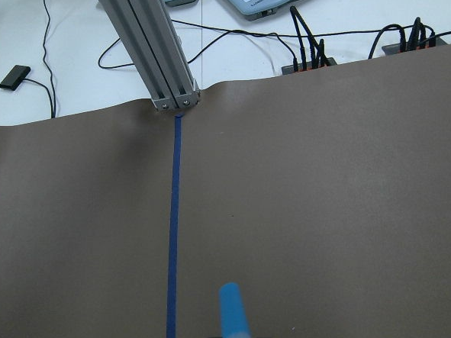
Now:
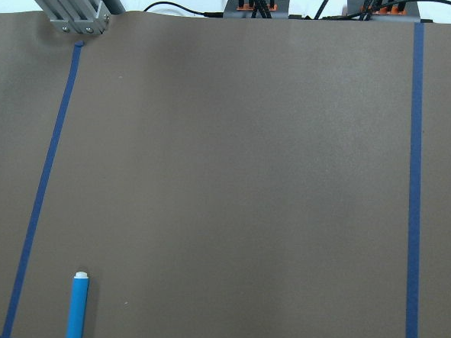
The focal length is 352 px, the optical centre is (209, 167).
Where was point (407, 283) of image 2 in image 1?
out of view
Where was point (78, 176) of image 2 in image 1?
[208, 219]
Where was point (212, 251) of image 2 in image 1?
[364, 255]
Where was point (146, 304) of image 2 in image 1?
[316, 323]
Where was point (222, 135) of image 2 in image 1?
[332, 155]
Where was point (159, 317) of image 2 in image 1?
[334, 332]
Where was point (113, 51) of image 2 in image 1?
[209, 115]
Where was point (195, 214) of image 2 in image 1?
[334, 226]
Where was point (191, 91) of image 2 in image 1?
[290, 128]
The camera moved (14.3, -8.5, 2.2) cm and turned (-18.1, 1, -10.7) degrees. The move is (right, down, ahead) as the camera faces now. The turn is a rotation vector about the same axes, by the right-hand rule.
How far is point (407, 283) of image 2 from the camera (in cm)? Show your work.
Match in image 1: out of view, so can't triangulate
Depth ≈ 32.4 cm
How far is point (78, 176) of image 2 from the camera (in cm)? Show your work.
Match in image 1: (208, 219)
Lens distortion: small
Without the rotation = (208, 219) rotated by (18.1, -1, 10.7) degrees = (203, 106)
Parallax in x = 203 − 78 = 125 px
Pixels from centre = 203 − 209 = -6 px
Depth = (focal length × move right − pixels from centre × move ahead) ÷ parallax = (352 × 14.3 − (-6) × 2.2) ÷ 125 = (5033.6 − (-13.2)) ÷ 125 = 5046.8 ÷ 125 = 40.4 cm
